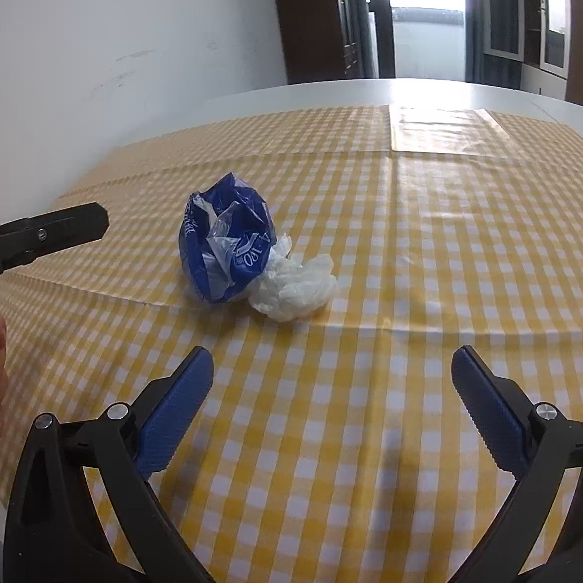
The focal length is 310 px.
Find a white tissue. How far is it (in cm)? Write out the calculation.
Location: (289, 289)
Opposite edges: (266, 267), (327, 303)
Size in the image = √((327 - 266)² + (303 - 267)²) = 71 px
Actual size ≈ 4.4 cm
Depth = focal length × actual size / size in the image = 310 × 4.4 / 71 = 19.2 cm
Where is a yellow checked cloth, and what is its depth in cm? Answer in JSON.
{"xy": [333, 459], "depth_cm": 13.2}
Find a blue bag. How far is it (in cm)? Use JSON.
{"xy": [228, 235], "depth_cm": 18.3}
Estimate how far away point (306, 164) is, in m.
0.364
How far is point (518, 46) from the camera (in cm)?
180.4
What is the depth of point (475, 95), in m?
0.609
